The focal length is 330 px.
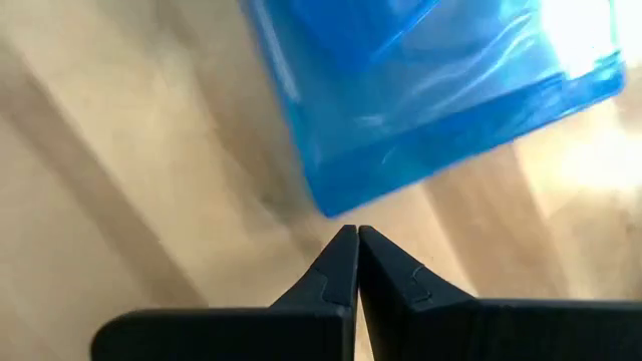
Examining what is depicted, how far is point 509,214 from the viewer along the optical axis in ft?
0.453

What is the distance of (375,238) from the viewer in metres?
0.092

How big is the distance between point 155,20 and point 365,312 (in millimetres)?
103

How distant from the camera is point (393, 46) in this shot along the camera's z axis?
11.8cm

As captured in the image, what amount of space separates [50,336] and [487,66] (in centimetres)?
17.6

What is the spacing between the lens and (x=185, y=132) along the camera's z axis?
0.100m

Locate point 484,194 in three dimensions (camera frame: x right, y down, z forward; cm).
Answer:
(6.7, 0.5, 13.5)

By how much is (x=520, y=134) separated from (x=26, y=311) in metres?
0.184

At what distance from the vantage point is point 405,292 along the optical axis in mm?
62

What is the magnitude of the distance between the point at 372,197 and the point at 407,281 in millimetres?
58

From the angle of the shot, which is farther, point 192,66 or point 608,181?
point 608,181

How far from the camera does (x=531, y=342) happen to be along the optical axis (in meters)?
0.035

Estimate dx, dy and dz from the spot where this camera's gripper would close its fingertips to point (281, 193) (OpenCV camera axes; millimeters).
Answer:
(-25, -15, 3)

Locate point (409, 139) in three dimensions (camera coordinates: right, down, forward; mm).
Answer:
(33, -16, 123)

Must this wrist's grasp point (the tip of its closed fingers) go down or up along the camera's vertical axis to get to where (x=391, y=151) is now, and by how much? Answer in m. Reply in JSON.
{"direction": "up", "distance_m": 0.030}

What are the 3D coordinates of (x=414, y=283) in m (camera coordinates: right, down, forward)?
(0.018, 0.020, 0.065)

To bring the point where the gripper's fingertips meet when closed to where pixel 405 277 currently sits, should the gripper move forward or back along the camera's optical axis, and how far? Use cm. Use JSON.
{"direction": "back", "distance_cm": 4.1}

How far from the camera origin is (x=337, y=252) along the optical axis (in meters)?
0.082

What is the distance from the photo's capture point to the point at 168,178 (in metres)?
0.100

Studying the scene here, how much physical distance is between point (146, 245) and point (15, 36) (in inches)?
2.61

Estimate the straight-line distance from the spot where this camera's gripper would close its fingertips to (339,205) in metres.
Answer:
0.015

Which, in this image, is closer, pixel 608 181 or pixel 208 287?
pixel 208 287

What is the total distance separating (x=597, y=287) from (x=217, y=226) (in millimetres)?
178

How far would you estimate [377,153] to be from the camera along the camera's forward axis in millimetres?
121
